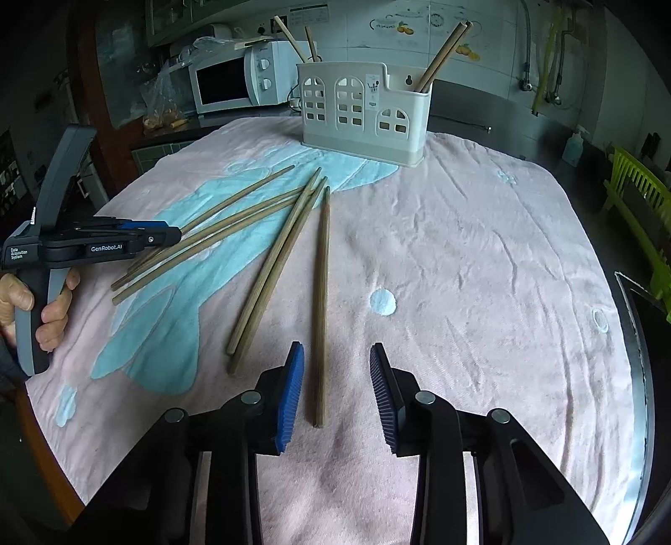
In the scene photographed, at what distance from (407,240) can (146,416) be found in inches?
9.66

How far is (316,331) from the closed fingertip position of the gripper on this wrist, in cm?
3.6

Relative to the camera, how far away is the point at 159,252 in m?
0.220

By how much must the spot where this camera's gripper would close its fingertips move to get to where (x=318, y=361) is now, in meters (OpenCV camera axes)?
(-0.011, 0.009, 0.019)

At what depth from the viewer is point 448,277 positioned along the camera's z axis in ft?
0.618

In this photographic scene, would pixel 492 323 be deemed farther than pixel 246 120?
No

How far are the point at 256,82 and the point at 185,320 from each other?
0.850 meters

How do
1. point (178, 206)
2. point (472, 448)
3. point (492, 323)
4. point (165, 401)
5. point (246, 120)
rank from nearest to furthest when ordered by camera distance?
point (472, 448) → point (165, 401) → point (492, 323) → point (178, 206) → point (246, 120)

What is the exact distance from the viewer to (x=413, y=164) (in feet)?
1.044

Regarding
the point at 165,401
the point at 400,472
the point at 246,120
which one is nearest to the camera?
the point at 400,472

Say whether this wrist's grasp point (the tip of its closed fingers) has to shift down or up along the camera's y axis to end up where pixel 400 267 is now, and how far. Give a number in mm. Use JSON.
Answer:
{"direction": "up", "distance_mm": 50}

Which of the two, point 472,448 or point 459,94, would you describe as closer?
point 472,448

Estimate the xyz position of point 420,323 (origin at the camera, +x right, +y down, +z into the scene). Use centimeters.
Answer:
(5.7, 2.5, 16.4)

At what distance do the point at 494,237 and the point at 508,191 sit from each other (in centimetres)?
13.8

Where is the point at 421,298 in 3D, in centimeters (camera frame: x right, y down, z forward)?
(6.2, 0.9, 17.7)

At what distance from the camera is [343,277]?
7.57 inches

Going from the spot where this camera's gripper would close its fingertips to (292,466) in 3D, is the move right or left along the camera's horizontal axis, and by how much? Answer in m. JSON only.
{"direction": "left", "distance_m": 0.023}

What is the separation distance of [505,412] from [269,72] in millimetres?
932

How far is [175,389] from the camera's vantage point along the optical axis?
135mm

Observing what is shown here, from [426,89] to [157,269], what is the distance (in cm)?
36.2

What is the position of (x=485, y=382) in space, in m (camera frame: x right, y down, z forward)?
(0.095, 0.061, 0.134)

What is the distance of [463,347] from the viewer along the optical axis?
0.151 meters

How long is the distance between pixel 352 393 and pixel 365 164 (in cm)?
29.1

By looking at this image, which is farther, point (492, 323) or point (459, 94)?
point (459, 94)

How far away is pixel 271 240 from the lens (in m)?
0.223

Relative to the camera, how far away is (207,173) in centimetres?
32.8

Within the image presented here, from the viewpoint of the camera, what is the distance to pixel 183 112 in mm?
849
